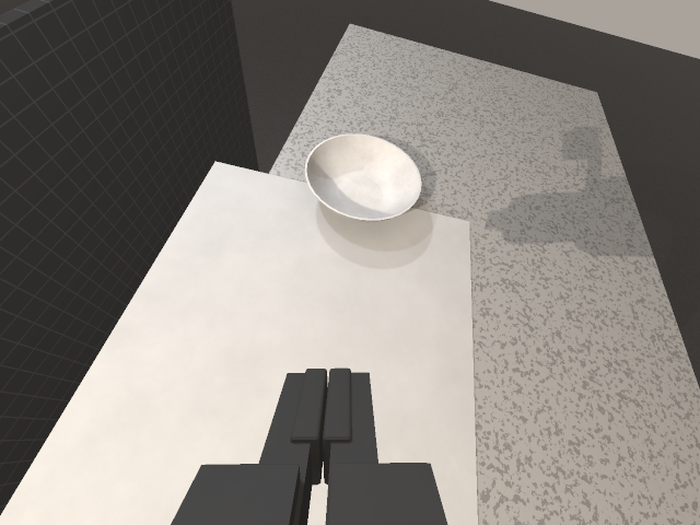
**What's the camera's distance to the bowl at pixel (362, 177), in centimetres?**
49.5 cm

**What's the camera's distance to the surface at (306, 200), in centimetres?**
46.0 cm

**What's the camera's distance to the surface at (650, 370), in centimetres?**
40.1 cm

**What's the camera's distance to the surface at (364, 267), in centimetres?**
41.6 cm

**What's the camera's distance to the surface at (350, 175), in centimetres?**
49.3 cm

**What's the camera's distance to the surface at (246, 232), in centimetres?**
41.8 cm

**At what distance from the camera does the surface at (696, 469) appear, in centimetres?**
34.7 cm

